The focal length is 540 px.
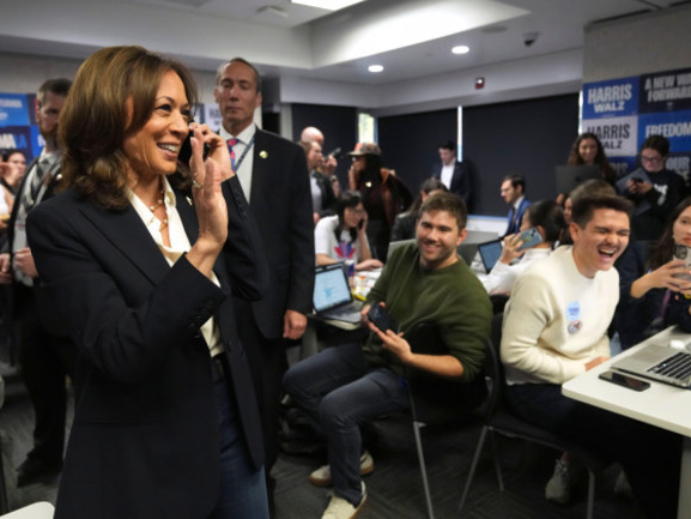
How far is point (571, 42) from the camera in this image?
6142mm

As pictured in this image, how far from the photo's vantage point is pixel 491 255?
3.83 meters

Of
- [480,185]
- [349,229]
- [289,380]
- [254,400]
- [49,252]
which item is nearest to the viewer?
[49,252]

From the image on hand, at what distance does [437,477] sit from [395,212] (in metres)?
2.30

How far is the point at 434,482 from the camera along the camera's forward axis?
8.31 ft

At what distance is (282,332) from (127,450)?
1.21 meters

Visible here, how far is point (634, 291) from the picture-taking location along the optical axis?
2.37 m

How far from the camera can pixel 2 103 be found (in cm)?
579

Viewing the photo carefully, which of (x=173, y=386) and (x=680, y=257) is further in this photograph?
(x=680, y=257)

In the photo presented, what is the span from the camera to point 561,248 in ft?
7.10

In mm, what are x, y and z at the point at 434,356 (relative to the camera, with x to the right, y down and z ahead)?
(342, 375, 2074)

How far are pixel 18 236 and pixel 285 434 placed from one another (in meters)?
1.60

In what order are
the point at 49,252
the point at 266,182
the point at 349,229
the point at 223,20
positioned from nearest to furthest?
1. the point at 49,252
2. the point at 266,182
3. the point at 349,229
4. the point at 223,20

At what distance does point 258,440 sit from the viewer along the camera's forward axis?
1156 millimetres

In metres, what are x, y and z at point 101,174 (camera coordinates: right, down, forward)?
(-0.43, -0.15, 0.94)

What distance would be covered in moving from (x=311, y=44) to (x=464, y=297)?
226 inches

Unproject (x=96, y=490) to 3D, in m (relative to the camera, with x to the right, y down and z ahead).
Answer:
(-0.44, 0.41, 0.96)

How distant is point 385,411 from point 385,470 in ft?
1.89

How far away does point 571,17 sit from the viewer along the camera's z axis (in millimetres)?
4938

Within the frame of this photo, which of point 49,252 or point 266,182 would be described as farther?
point 266,182

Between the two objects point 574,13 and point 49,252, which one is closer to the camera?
point 49,252

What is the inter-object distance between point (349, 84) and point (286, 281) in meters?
7.21

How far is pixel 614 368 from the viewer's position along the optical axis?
71.5 inches
